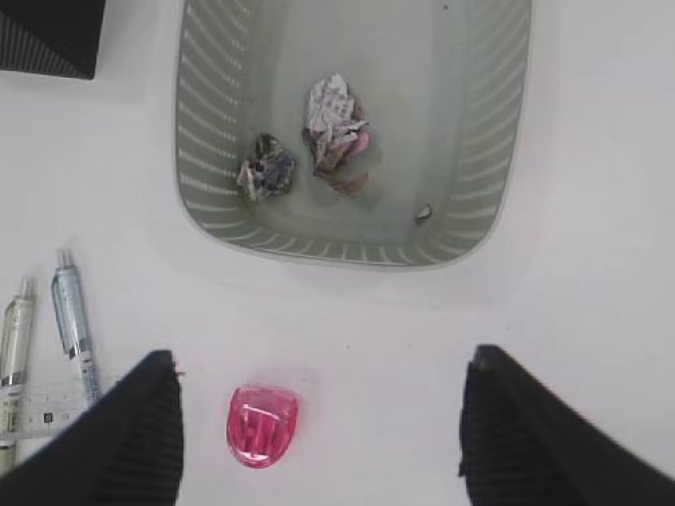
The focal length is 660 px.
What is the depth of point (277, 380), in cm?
37.5
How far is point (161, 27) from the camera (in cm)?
39.9
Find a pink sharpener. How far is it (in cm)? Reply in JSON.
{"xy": [261, 425], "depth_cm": 35.7}
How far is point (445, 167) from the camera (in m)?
0.377
